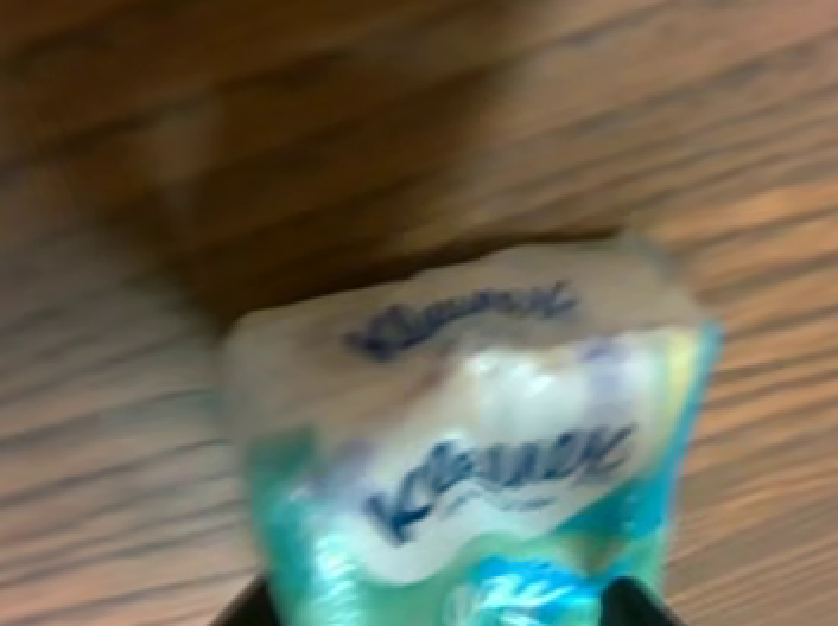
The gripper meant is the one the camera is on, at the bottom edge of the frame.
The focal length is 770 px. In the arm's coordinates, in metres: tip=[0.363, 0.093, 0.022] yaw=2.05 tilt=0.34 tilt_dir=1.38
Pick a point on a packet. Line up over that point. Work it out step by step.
Packet: at (461, 409)
Going straight down, the gripper lands at: (471, 613)
Error right in the picture ~ 0.000 m
Error up in the picture ~ 0.034 m
Picture right, in the arm's axes = (cos(yaw), sin(yaw)) = (cos(2.05), sin(2.05)) = (-0.461, 0.887)
Picture up, in the arm's axes = (-sin(yaw), cos(yaw)) = (-0.887, -0.461)
Move = error right * picture right + error up * picture up = 0.000 * (-0.461, 0.887) + 0.034 * (-0.887, -0.461) = (-0.030, -0.016) m
New position = tip + move = (0.363, 0.093) + (-0.030, -0.016) = (0.333, 0.077) m
Distance to move = sqrt((-0.030)**2 + (-0.016)**2) = 0.034 m
Lined up to begin with (within 0.02 m)? 0.034 >= 0.02, so no
